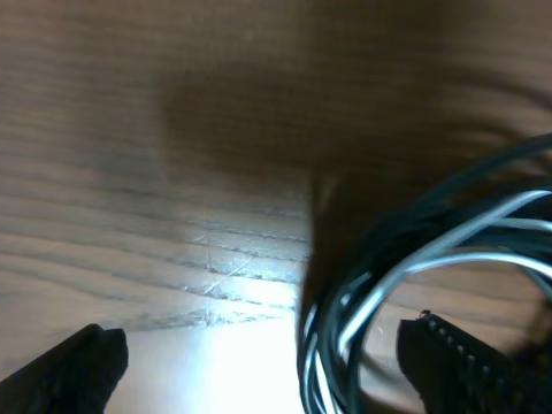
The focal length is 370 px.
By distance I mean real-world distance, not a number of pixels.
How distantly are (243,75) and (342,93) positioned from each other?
3.3cm

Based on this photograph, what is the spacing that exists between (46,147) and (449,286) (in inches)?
5.96

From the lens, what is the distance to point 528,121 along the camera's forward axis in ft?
0.41

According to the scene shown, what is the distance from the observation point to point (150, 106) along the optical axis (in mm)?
124

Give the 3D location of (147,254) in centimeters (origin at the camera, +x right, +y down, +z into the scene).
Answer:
(-4.7, 1.7, 13.5)

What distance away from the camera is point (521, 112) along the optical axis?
0.12 m

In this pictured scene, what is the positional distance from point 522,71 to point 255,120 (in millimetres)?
87

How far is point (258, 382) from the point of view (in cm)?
14.5

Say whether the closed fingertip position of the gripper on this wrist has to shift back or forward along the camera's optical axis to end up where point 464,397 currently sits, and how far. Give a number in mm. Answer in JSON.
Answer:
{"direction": "back", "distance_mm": 20}

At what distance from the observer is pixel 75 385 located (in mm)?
75

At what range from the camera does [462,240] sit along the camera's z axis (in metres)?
0.13

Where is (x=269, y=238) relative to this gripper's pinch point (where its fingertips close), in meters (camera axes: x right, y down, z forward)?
(0.002, -0.023, 0.038)

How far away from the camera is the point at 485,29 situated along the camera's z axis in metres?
0.12

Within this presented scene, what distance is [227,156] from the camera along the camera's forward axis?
0.418ft

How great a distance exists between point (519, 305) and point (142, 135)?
147 mm

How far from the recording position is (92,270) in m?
0.14

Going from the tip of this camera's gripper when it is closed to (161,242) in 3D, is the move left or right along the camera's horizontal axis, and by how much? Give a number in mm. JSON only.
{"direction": "left", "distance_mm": 37}

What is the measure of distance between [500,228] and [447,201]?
0.066 feet

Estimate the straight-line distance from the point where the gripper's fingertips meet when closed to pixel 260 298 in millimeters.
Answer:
43

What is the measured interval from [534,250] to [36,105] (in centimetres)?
17.8

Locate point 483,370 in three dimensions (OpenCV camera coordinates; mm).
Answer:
(37, 30, 68)

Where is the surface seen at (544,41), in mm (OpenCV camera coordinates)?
(84, -52, 119)
